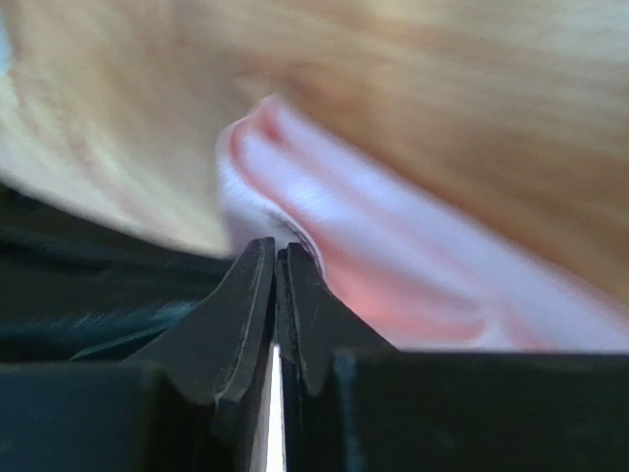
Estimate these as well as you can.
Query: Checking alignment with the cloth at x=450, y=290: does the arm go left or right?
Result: Right.
